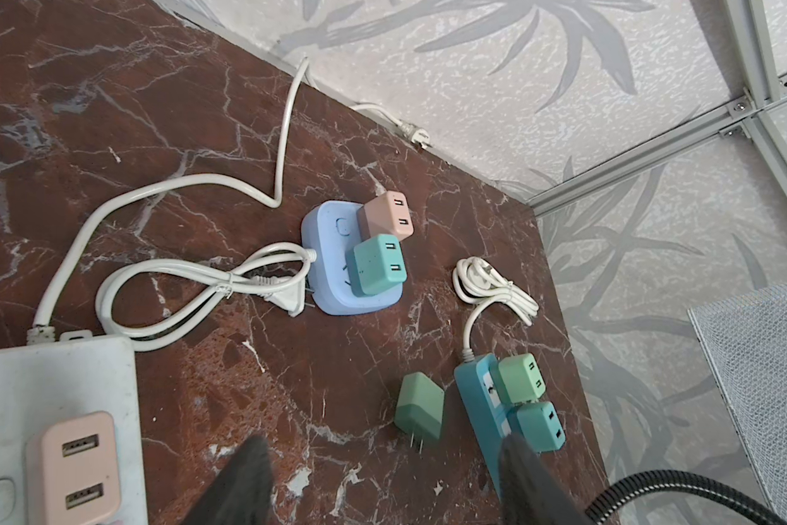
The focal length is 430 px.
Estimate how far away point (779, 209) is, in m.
0.626
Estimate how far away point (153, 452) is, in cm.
25.6
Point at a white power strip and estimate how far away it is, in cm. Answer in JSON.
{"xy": [2, 392], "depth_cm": 19.7}
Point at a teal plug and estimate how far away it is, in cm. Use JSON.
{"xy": [377, 263], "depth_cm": 35.6}
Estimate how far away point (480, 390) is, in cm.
46.1
